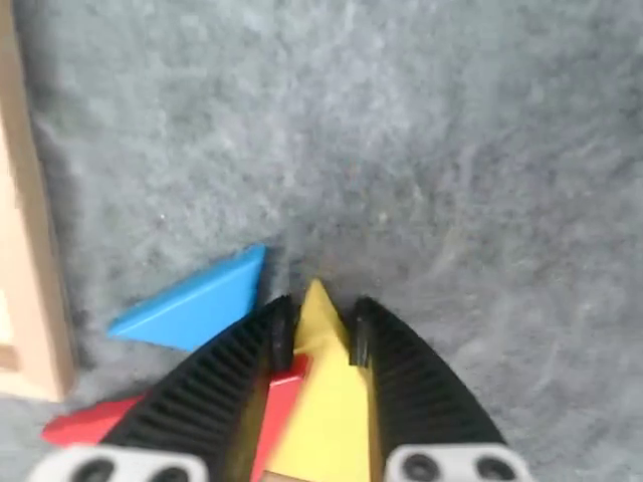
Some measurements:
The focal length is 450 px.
Q1. Please tell me the depth of the light blue triangle at (196, 299) as seen from the camera. [centimetres] Tell me briefly.
A1. It's 11.2 cm away.

Q2. Say whether the spot at pixel (392, 158) is located less than 17 cm from the camera that shot this. (Y/N)
A2. Y.

Q3. Tell me the distance between the camera and the spot at pixel (467, 138). [centimetres] Tell me briefly.
A3. Its depth is about 9.7 cm.

Q4. How much distance separates the camera from the spot at pixel (132, 174), in centimetres? Tell me briefly.
A4. The camera is 10.5 cm from the spot at pixel (132, 174).

Q5. Can you estimate how far the spot at pixel (263, 333) is from the light blue triangle at (196, 299), in centimetres? Tell me briefly.
A5. Around 1.9 cm, point to point.

Q6. Which one is farther, camera-wise: the spot at pixel (514, 34) or the spot at pixel (263, 333)? Tell me briefly.
A6. The spot at pixel (263, 333).

